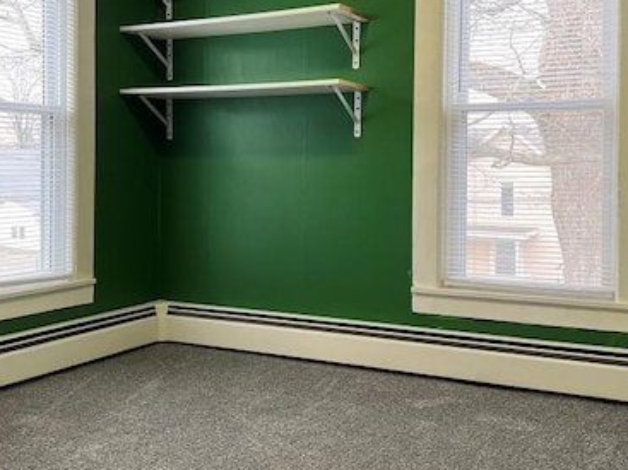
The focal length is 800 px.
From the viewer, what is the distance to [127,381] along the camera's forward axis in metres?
3.93

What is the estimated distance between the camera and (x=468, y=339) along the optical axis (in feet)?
13.3

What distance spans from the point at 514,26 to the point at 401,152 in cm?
84

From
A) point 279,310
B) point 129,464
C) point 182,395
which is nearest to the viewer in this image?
point 129,464

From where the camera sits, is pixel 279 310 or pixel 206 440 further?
pixel 279 310

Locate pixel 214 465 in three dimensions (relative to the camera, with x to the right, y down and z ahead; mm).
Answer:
(-350, 807, 2859)

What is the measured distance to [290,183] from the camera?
4.50 metres

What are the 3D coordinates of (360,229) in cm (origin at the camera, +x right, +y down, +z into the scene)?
(25, -3, 432)

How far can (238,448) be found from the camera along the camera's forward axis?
3037 millimetres

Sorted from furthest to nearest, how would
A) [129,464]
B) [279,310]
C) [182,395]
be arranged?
[279,310], [182,395], [129,464]

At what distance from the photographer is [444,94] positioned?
405 cm

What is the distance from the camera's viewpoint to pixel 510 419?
3.44 meters

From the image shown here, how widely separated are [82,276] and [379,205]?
5.37 ft

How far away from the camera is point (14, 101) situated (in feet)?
12.6

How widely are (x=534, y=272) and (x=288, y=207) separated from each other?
1.39 metres

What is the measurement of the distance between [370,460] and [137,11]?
2.96 m

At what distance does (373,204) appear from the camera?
4272mm

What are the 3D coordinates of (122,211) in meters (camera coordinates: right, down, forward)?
(-1.11, -0.14, 4.59)

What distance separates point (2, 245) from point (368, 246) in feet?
6.10

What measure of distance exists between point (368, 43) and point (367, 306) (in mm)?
1404

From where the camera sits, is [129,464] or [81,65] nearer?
[129,464]

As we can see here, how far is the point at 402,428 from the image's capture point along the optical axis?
3.32 meters

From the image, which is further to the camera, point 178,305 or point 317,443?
point 178,305
